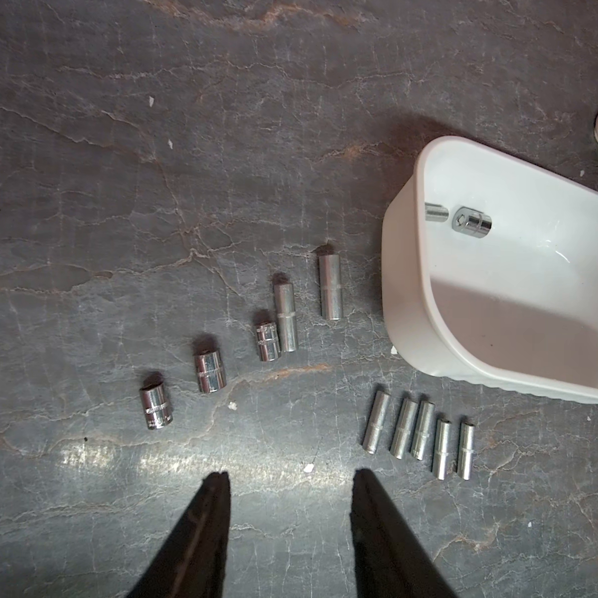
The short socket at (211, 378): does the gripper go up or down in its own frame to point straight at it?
down
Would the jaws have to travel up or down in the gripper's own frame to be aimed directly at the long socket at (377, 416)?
down
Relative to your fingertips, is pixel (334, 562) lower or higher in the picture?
Lower.
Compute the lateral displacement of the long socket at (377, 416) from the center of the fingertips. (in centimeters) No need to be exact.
right 7
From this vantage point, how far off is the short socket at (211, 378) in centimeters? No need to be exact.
23
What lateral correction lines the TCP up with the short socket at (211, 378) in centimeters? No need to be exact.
left 5
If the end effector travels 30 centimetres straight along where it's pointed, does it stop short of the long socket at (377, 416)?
Nope.
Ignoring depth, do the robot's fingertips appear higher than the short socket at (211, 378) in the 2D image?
Nope.
